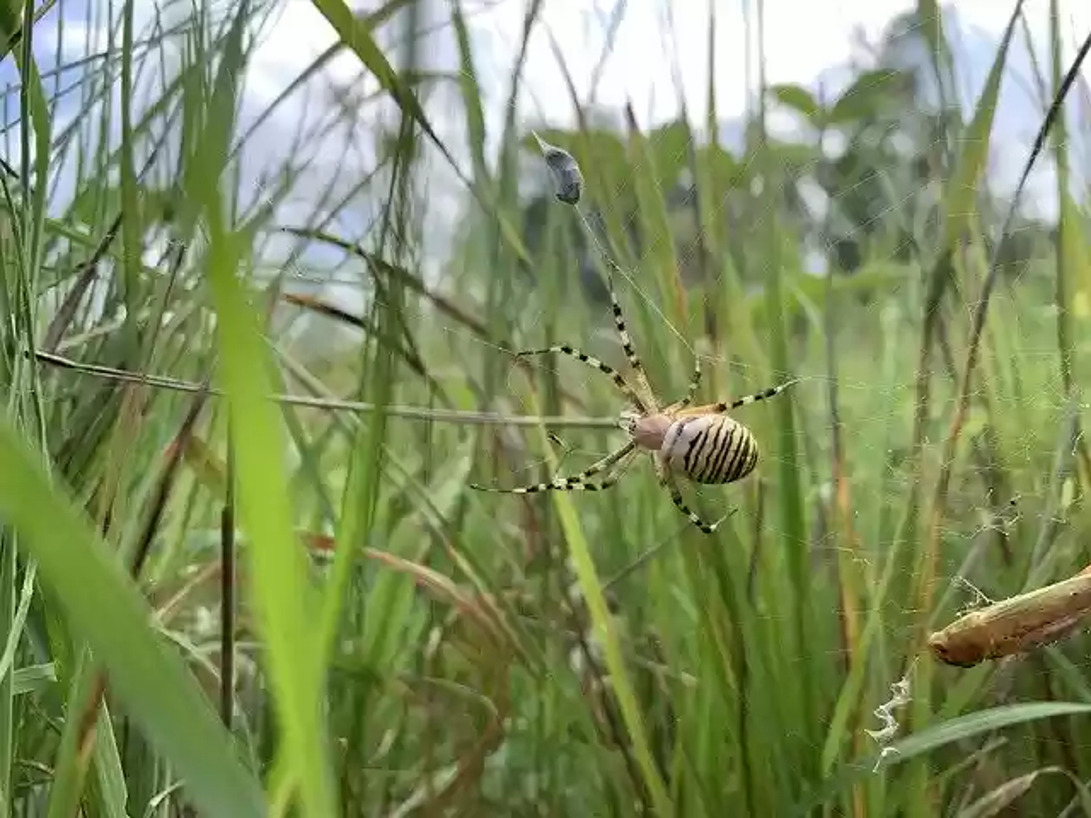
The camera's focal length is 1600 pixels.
### Measure the straight-line distance from the wasp spider at (x=663, y=433) to the surface at (x=31, y=200). Use m. Round it.
0.08 m

### Which lies at the greater depth: the surface at (x=31, y=200) or the wasp spider at (x=663, y=433)?
The wasp spider at (x=663, y=433)

### Which has the lower depth value, the surface at (x=198, y=421) or the surface at (x=570, y=316)?
The surface at (x=198, y=421)

### Range to the surface at (x=694, y=317)? Use m. Round it.
0.19 m

### Give an estimate of the distance between the surface at (x=570, y=316) and the surface at (x=198, y=421). Use m. Round it.
0.06 m

